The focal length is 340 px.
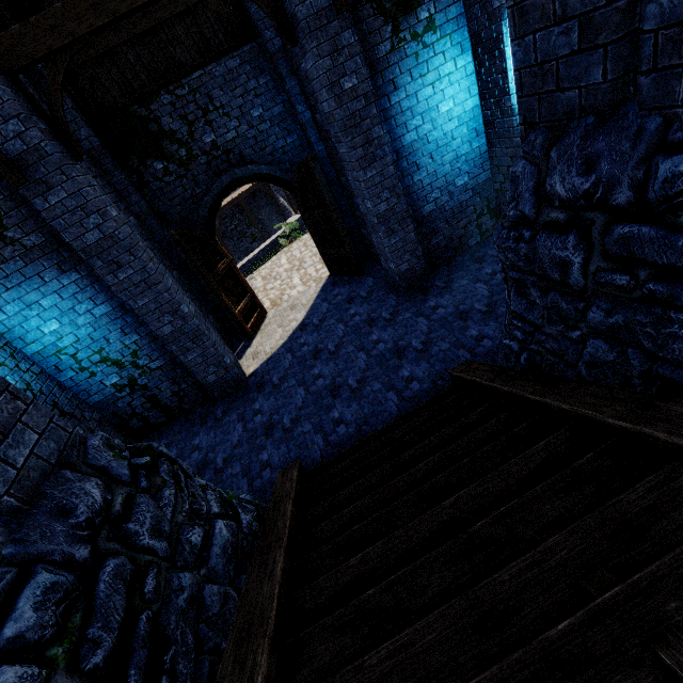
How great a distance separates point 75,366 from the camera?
715cm

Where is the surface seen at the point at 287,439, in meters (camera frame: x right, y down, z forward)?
(-1.00, 1.81, 6.34)

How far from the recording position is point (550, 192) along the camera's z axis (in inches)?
100

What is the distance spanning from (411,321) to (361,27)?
5446 millimetres

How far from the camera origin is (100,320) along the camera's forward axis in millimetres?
6895

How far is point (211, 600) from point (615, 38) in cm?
457

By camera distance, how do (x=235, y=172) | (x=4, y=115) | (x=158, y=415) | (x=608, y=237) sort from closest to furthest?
(x=608, y=237) < (x=4, y=115) < (x=158, y=415) < (x=235, y=172)

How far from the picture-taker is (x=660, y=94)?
6.17 ft

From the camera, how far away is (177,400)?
27.0 ft

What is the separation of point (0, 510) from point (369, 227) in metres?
7.56

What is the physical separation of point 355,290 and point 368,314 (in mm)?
1462

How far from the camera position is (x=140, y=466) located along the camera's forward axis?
3.02 metres

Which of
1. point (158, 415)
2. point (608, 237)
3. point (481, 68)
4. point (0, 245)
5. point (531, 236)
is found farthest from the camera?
point (158, 415)

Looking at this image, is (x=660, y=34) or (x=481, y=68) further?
(x=481, y=68)

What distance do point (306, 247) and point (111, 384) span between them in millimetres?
9413

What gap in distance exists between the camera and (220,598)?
2729 millimetres

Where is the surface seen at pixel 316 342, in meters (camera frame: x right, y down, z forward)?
(-0.62, 0.01, 8.48)

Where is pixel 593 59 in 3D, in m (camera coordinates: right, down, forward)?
(1.53, -1.72, 2.08)

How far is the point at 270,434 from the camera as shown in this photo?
261 inches

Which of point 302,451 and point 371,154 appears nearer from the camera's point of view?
point 302,451

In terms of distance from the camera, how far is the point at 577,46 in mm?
2119

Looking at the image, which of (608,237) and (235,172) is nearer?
(608,237)

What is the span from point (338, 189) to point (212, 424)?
7014 millimetres
